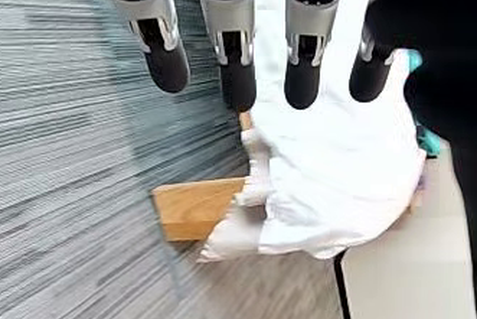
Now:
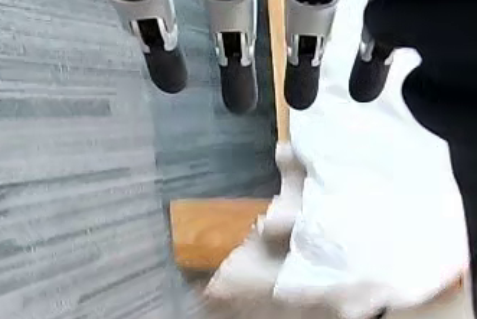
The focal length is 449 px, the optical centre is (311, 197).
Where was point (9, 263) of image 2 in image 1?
[38, 266]
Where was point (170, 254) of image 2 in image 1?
[161, 234]
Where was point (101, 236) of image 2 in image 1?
[103, 229]
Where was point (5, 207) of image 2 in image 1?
[24, 221]
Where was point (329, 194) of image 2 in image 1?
[295, 167]
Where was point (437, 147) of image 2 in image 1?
[374, 120]
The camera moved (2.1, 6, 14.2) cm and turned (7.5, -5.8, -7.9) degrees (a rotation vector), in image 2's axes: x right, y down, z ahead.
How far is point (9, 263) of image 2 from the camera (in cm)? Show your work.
In image 1: (38, 266)
Lens distortion: small
Corrected for the turn = (38, 266) rotated by (-7.5, 5.8, 7.9) degrees = (81, 288)
Disparity in x = 81 - 9 = 72 px
Pixels from centre = 81 - 311 = -230 px
Depth = (focal length * move right - pixels from centre * move ahead) / disparity = (449 * 2.1 - (-230) * 14.2) / 72 = (942.9 - (-3266)) / 72 = 4208.9 / 72 = 58.5 cm
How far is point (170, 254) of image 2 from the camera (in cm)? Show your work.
In image 1: (161, 234)
Lens distortion: small
Corrected for the turn = (161, 234) rotated by (-7.5, 5.8, 7.9) degrees = (200, 274)
Disparity in x = 200 - 170 = 30 px
Pixels from centre = 200 - 311 = -111 px
Depth = (focal length * move right - pixels from centre * move ahead) / disparity = (449 * 2.1 - (-111) * 14.2) / 30 = (942.9 - (-1576.2)) / 30 = 2519.1 / 30 = 84.0 cm
